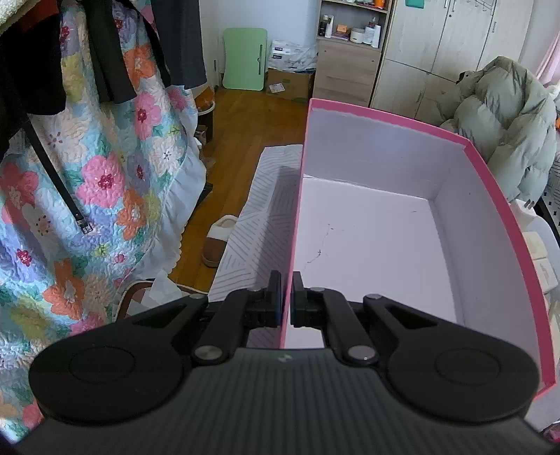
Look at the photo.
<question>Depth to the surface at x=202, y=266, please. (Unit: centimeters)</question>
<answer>106.0 centimetres</answer>
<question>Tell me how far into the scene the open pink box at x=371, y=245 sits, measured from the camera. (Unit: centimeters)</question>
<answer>27.7 centimetres</answer>
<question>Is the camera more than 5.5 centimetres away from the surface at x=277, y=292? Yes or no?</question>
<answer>Yes</answer>
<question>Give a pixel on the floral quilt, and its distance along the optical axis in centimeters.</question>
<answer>x=88, y=196, 54.1 centimetres</answer>
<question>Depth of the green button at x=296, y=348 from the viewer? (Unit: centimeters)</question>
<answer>Green button not found</answer>
